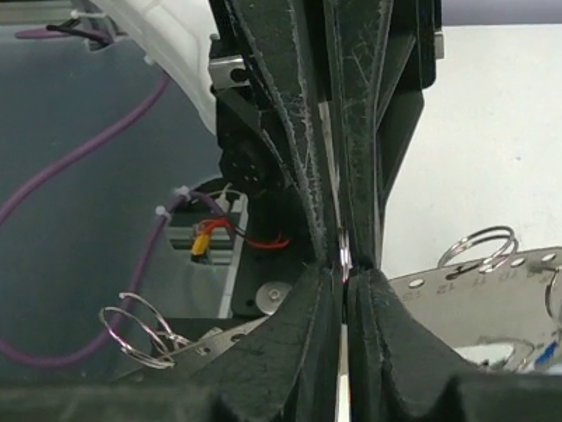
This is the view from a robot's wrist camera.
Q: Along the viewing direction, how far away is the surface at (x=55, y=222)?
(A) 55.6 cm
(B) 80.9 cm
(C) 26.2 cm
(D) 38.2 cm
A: A
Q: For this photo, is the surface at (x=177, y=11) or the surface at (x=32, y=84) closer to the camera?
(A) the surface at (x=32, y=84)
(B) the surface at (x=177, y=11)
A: B
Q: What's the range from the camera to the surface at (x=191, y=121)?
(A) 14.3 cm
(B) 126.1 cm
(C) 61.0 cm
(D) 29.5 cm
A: C
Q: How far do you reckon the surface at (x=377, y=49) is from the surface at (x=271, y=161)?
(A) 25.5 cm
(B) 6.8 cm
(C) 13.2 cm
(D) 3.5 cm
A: A
